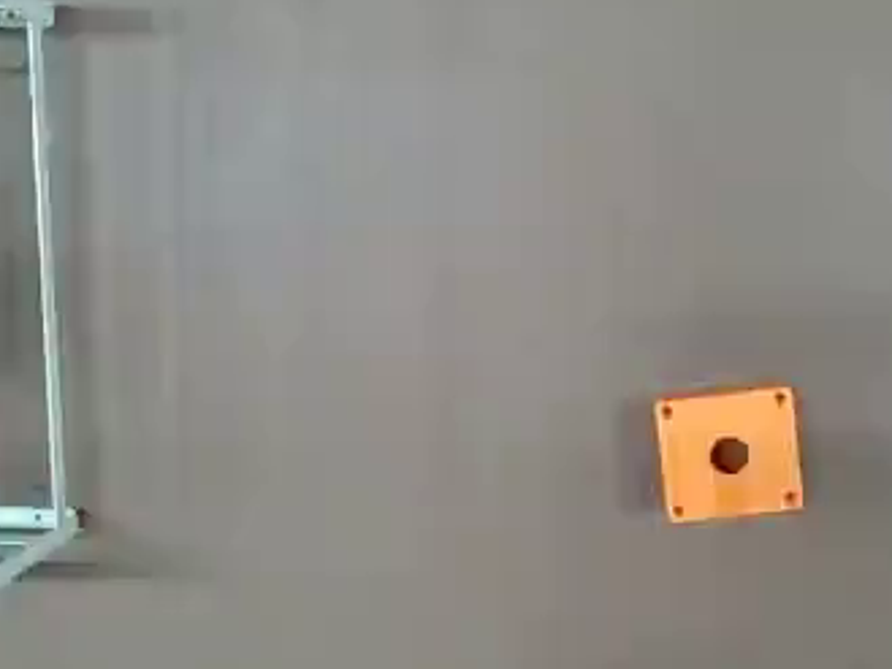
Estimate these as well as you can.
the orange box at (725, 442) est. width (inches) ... 3
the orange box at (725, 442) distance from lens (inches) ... 24
